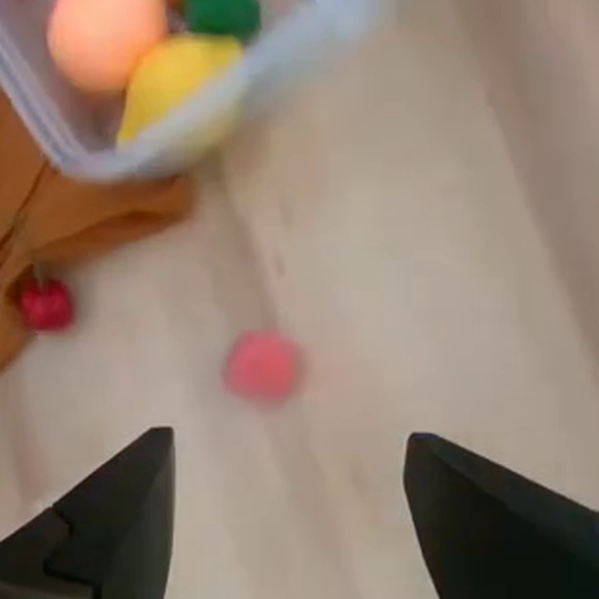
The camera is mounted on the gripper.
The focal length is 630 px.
Q1. Which side of the photo is the yellow lemon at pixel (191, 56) not on, left or right?
A1. right

Q2. Someone told to hand over the left one of the red cherry at pixel (45, 301) and the yellow lemon, as seen in this photo, gives the red cherry at pixel (45, 301). Was that wrong?
A2. no

Q3. Suppose a pointer is wrongly resting on the small pink ball at pixel (262, 359) instead of the red cherry at pixel (45, 301). To fix it, should it slide right or left in the picture?
A3. left

Q4. If paper is unrolled rightward across the image from beyond both, which of the small pink ball at pixel (262, 359) or the orange ball at pixel (104, 31) vanishes under it first?
A4. the orange ball

Q5. To drag a selection box from the center of the yellow lemon to the center of the small pink ball at pixel (262, 359) in top-origin pixel coordinates, would the y displacement be negative or positive?
A5. positive

